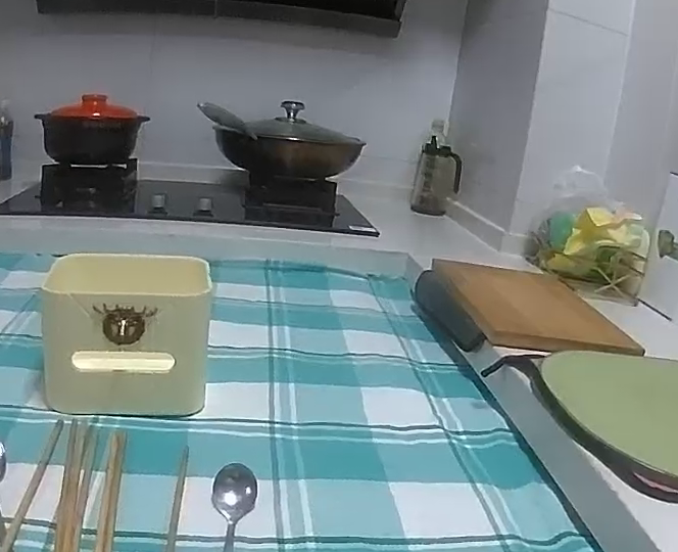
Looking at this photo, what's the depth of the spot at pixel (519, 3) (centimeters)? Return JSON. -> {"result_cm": 123.7}
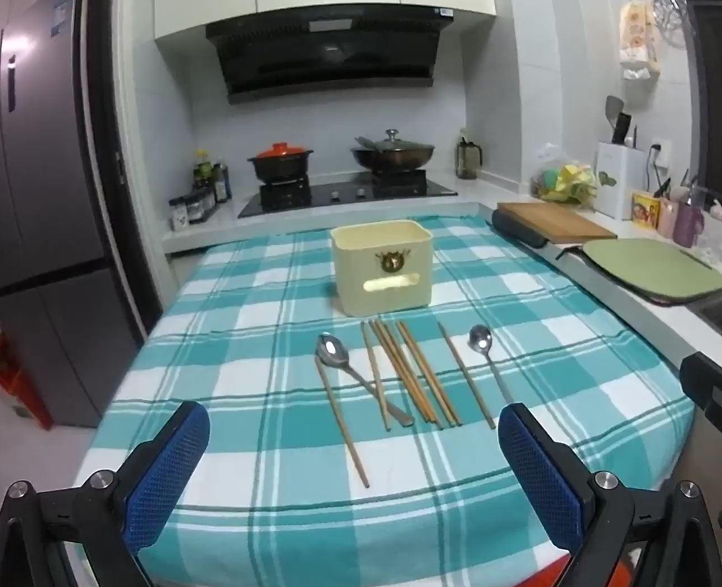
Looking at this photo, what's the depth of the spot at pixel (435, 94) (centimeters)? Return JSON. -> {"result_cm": 141.7}
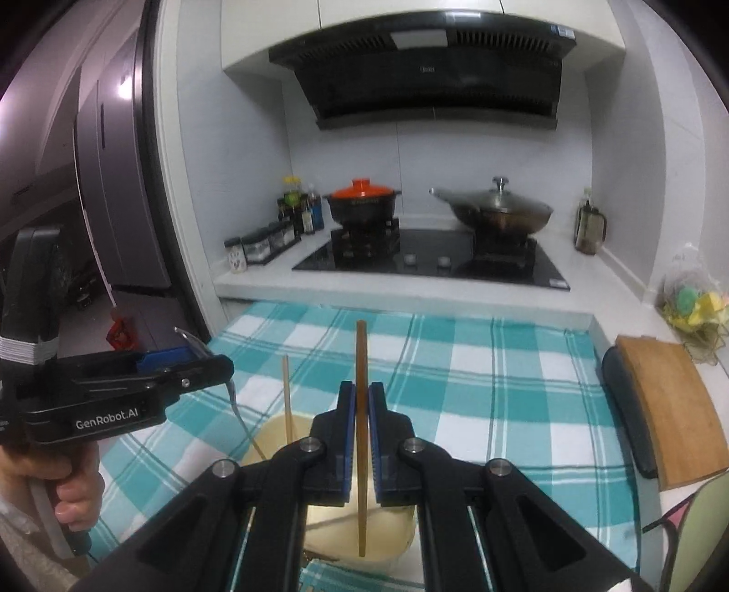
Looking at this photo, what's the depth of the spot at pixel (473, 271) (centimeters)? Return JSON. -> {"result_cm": 65.9}
